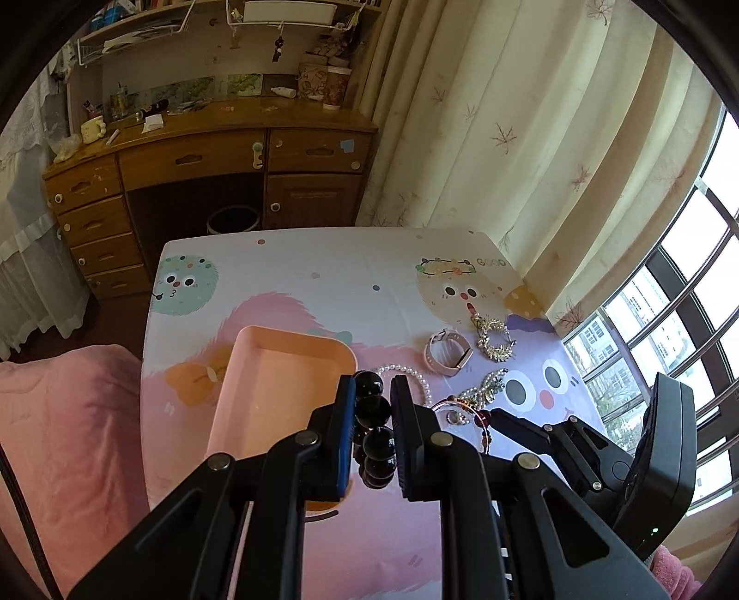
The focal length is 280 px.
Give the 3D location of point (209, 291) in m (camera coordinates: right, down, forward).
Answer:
(-0.218, -0.030, 0.349)

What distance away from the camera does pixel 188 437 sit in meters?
0.23

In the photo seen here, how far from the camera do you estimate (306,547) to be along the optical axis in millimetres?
199

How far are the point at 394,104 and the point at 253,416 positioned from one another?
837 mm

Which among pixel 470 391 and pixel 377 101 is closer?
pixel 470 391

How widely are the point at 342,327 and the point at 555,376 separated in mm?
364

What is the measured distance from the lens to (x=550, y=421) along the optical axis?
0.34 meters

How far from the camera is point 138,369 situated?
1.521 feet

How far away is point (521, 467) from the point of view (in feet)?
0.20

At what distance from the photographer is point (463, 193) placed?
0.55 m

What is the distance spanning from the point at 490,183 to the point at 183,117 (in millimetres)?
937

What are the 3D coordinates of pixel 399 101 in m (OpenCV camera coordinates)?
(0.089, -0.604, 0.645)

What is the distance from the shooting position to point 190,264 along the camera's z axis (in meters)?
0.37

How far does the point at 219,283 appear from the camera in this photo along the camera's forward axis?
361 mm

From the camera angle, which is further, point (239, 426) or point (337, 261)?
point (337, 261)

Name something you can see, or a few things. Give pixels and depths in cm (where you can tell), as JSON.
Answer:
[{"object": "watch", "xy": [448, 356], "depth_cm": 37.7}, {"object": "cartoon-print cloth", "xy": [332, 286], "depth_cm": 40.5}, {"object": "pink bed", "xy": [60, 438]}, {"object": "wooden desk", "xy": [208, 161], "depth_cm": 66.8}, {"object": "black bead bracelet", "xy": [373, 438]}, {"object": "pink box", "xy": [277, 393], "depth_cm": 29.1}]

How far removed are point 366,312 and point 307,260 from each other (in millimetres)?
125

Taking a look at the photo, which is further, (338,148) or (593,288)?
(338,148)
